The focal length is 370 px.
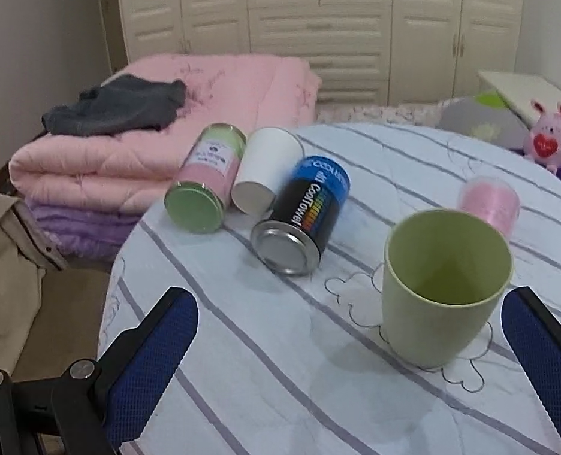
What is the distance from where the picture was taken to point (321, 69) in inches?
76.02

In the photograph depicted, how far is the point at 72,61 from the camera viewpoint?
8.747 feet

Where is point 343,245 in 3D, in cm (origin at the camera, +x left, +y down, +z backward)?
(-6.0, 1.8, -35.7)

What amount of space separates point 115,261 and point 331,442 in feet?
0.936

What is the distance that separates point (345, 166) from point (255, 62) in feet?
3.758

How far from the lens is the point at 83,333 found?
63.4cm

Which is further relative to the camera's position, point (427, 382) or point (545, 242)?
point (545, 242)

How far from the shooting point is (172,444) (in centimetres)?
21.8

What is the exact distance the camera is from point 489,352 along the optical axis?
0.240 m

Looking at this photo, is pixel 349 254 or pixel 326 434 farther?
pixel 349 254

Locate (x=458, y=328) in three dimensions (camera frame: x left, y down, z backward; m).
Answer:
(-0.098, 0.060, -0.187)

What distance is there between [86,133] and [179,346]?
1067 millimetres

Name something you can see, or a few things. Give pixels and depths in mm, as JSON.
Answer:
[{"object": "cup", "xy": [446, 288], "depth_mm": 250}, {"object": "table", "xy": [296, 419], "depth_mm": 227}, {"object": "jar", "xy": [489, 204], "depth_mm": 294}]

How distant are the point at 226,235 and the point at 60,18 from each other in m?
3.232

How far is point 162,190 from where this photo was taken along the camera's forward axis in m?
0.935

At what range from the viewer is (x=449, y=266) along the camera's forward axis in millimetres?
240

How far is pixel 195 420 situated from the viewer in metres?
0.232

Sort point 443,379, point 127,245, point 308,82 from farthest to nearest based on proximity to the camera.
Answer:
point 308,82 → point 127,245 → point 443,379
